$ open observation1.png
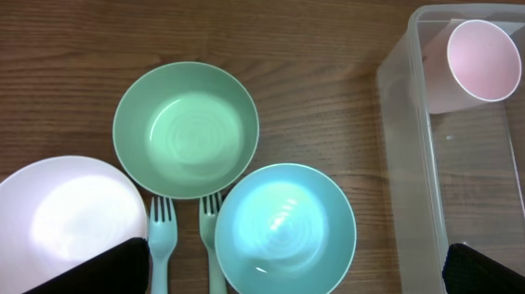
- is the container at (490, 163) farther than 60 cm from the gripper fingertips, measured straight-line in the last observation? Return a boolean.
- false
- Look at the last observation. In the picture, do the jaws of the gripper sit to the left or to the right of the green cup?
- right
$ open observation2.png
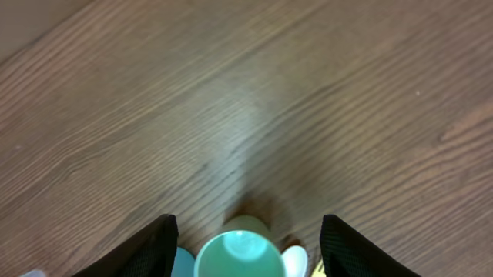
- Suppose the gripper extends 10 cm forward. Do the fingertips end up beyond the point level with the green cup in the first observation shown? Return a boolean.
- false
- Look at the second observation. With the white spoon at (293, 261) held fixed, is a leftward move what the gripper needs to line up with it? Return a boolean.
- false
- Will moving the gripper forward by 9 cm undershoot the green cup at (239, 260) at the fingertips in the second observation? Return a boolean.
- true
